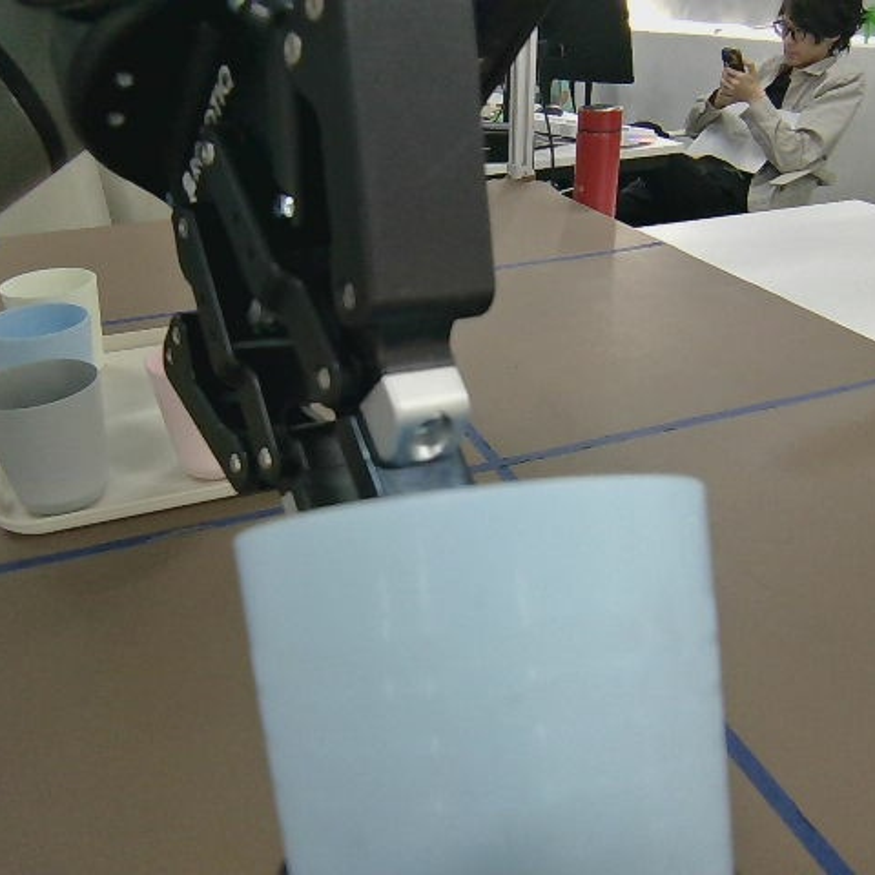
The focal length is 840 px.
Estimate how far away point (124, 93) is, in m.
0.190
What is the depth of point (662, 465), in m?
0.587
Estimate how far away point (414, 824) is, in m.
0.108
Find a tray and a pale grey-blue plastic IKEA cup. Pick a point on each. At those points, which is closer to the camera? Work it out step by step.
Tray: at (144, 483), depth ≈ 57.8 cm
Pale grey-blue plastic IKEA cup: at (485, 660), depth ≈ 10.7 cm
Comparison: 10.7 < 57.8
Closer to the camera: pale grey-blue plastic IKEA cup
